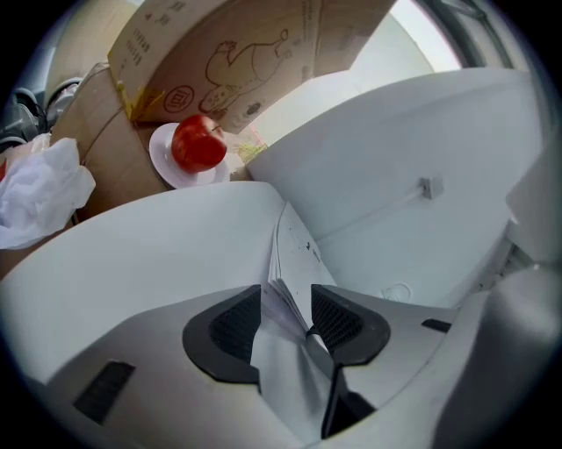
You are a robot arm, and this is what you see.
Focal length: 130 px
Work out how far the fanned leaves located at (x=282, y=251) is from the camera's viewpoint. Use cm. Tell me briefly.
It's roughly 18.5 cm from the lens.
Looking at this photo, is the point at (x=191, y=144) farther from the camera than the point at (x=349, y=287)?
No.
What's the depth to the point at (x=373, y=153) (cm)? Tell me briefly.
It's roughly 31.6 cm from the lens.
Estimate how far from the lens the point at (x=367, y=172) is. Use cm. Tell me briefly.
Roughly 34.5 cm from the viewpoint.
Is the point at (x=348, y=174) or the point at (x=182, y=275) the nearer one? Tell me briefly.
The nearer one is the point at (x=182, y=275).
